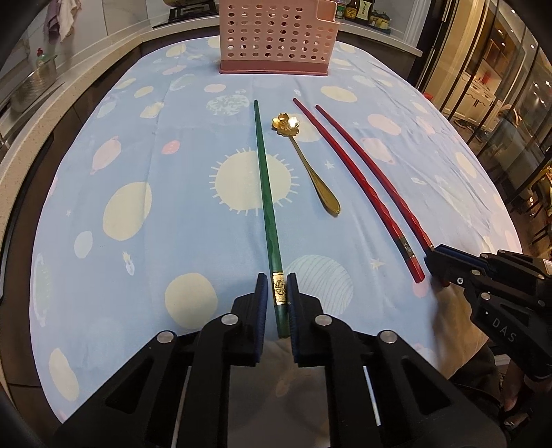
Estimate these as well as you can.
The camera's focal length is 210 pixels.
The front-to-back separation from the spot at pixel x=330, y=290 back to the spot at pixel x=147, y=70 is 6.3 inches.
Comparing how far the spot at pixel x=207, y=245 and the spot at pixel x=332, y=327 are from the camera, the farther is the spot at pixel x=207, y=245.
Looking through the camera, the spot at pixel x=302, y=307 is about 3.5 inches away.
